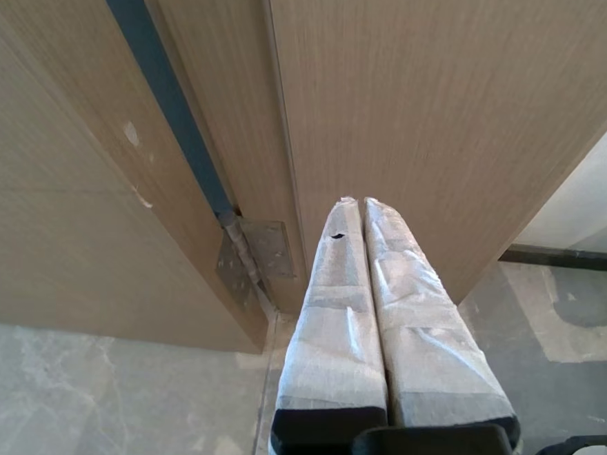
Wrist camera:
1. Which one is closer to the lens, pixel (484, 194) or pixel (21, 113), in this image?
pixel (21, 113)
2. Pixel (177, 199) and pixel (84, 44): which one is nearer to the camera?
pixel (84, 44)
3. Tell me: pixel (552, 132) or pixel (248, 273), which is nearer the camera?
pixel (552, 132)
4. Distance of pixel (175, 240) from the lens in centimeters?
32.4
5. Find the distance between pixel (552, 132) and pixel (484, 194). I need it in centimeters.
7.3
